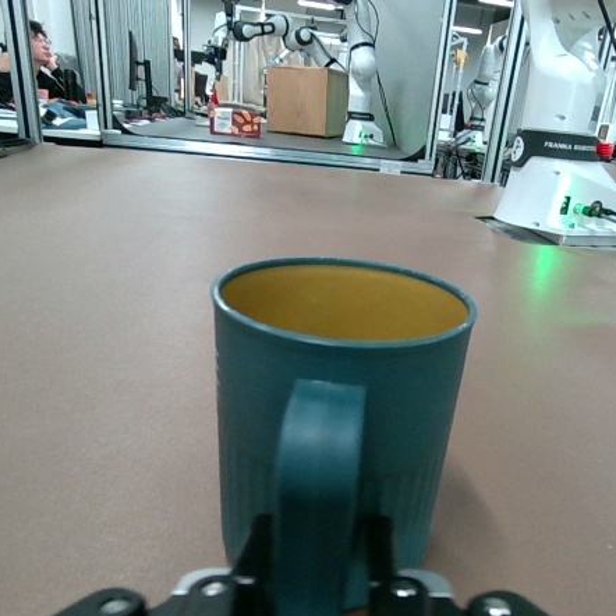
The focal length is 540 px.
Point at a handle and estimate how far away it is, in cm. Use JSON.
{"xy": [319, 445], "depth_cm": 11.7}
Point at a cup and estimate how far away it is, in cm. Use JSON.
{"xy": [342, 354], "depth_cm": 13.2}
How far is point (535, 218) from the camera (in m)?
0.772
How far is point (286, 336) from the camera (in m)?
0.133
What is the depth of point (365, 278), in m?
0.192
